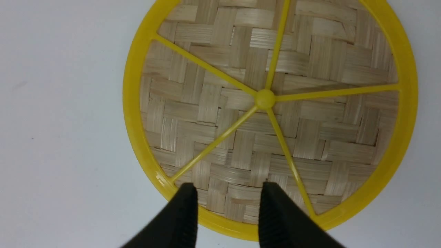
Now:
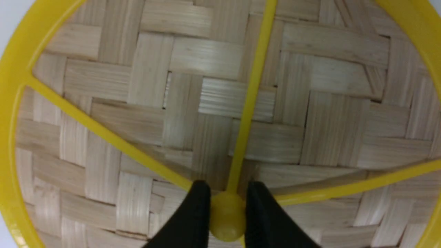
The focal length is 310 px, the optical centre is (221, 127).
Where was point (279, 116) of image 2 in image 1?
[294, 48]
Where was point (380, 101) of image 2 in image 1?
[353, 43]
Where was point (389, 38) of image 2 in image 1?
[356, 10]
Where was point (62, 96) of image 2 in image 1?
[174, 43]
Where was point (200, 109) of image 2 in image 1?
[250, 45]
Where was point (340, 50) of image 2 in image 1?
[327, 14]
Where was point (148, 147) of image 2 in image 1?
[220, 67]
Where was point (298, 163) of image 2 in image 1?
[305, 76]
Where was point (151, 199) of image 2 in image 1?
[220, 99]
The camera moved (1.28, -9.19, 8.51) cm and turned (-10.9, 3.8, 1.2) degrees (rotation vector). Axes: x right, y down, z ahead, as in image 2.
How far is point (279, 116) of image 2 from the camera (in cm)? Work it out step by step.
Match in image 1: (294, 48)
Lens distortion: small
Corrected for the turn = (294, 48) rotated by (10.9, -3.8, -1.2) degrees = (275, -19)
Disparity in y = -19 − 116 = -135 px
Pixels from centre = -19 − 127 = -146 px
Depth = (focal length × move down − pixels from centre × move ahead) / disparity = (310 × (-9.19) − (-146) × 8.51) / (-135) = (-2848.9 − (-1242.46)) / (-135) = -1606.44 / (-135) = 11.9 cm
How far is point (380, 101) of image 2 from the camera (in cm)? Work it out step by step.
Match in image 1: (353, 43)
Lens distortion: small
Corrected for the turn = (353, 43) rotated by (10.9, -3.8, -1.2) degrees = (336, -24)
Disparity in y = -24 − 101 = -125 px
Pixels from centre = -24 − 127 = -151 px
Depth = (focal length × move down − pixels from centre × move ahead) / disparity = (310 × (-9.19) − (-151) × 8.51) / (-125) = (-2848.9 − (-1285.01)) / (-125) = -1563.89 / (-125) = 12.5 cm
